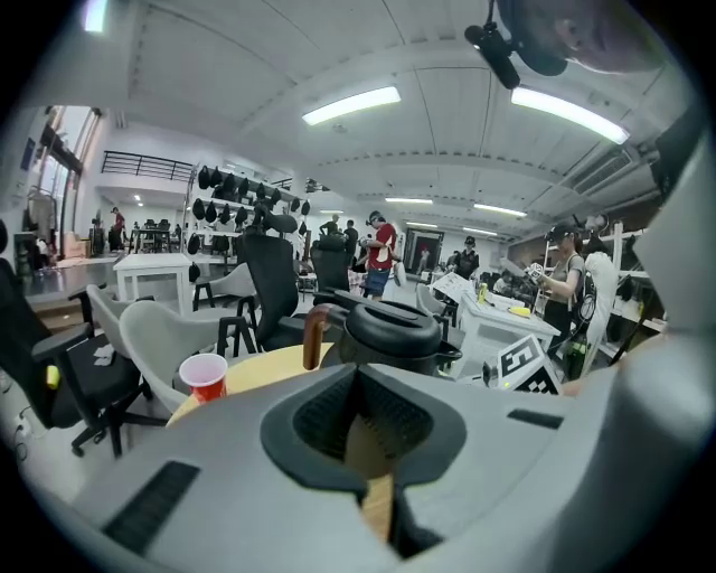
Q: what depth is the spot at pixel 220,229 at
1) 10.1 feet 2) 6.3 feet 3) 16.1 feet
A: 2) 6.3 feet
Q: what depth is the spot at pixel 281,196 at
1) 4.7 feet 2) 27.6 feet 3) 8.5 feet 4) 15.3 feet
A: 3) 8.5 feet
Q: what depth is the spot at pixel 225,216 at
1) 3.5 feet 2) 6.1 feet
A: 2) 6.1 feet
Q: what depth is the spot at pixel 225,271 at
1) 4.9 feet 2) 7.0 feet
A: 2) 7.0 feet
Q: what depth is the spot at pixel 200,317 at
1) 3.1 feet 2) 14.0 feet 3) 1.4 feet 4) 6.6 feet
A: 1) 3.1 feet
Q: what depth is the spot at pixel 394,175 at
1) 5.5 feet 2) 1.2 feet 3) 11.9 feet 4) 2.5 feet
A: 3) 11.9 feet
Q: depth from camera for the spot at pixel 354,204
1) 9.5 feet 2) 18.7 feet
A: 2) 18.7 feet
